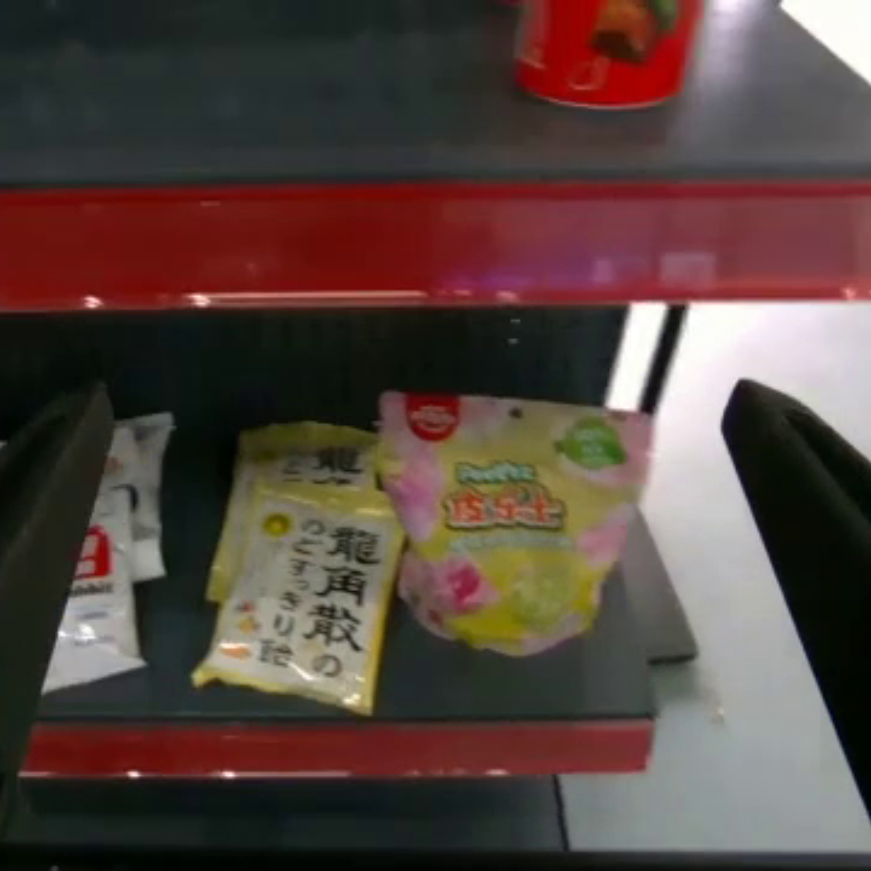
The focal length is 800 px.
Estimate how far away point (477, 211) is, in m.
0.27
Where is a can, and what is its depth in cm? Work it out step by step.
Pixel: (606, 49)
Endpoints: (516, 54), (688, 54)
Span in the image = 688 − 516 = 172 px
Real span ≈ 6.2 cm
Distance from the camera = focal length × real span ÷ span in the image = 800 × 6.2 ÷ 172 = 28.8 cm
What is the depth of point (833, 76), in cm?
31.9
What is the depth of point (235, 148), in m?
0.28
